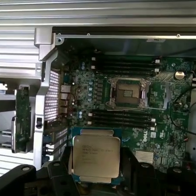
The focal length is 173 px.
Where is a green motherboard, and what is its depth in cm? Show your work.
Pixel: (166, 93)
Endpoints: (68, 105), (188, 115)
Apparent size = √((188 − 68)² + (115 − 105)²) = 120 px
Real size ≈ 28.8 cm
Depth = focal length × real size / apparent size = 173 × 28.8 / 120 = 41.5 cm
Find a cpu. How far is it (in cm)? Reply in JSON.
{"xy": [96, 158], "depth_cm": 14.0}
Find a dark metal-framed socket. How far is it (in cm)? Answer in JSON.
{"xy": [127, 92], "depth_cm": 41.7}
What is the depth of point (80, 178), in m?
0.142
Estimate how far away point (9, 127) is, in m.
0.495
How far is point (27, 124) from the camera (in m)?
0.457
